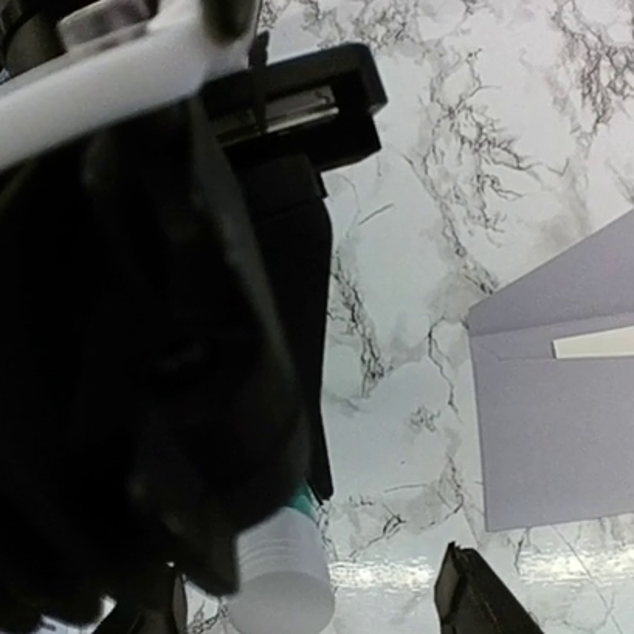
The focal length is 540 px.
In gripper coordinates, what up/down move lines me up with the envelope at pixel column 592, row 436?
down by 7.4 cm
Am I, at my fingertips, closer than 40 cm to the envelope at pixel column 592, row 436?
yes
